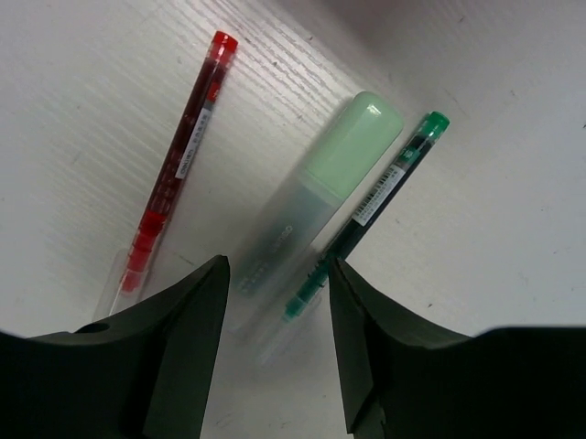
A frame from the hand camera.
Estimate the physical length of the red pen from the picture. Report lengths in millimeters.

Roughly 117 mm

Estimate the camera's range to the red pen. Report lengths in millimeters.

Roughly 143 mm

